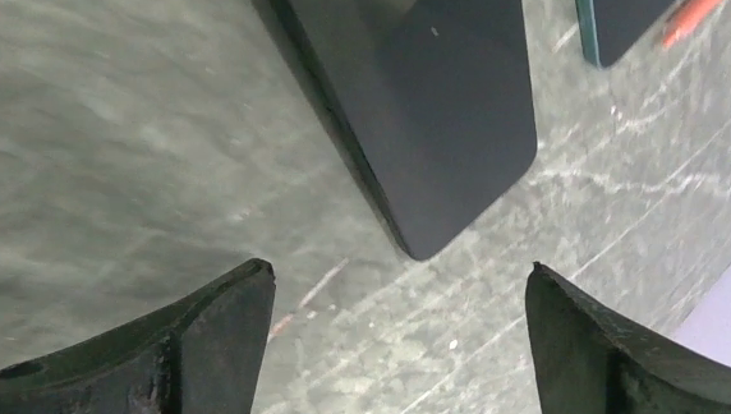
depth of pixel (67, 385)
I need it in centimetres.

about 7.1 centimetres

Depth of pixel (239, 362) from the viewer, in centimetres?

about 12.5 centimetres

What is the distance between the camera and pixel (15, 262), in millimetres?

about 131 millimetres

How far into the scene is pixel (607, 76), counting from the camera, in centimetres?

about 24.4 centimetres

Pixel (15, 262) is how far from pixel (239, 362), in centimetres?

about 5.5 centimetres

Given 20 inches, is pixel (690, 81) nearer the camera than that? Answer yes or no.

yes

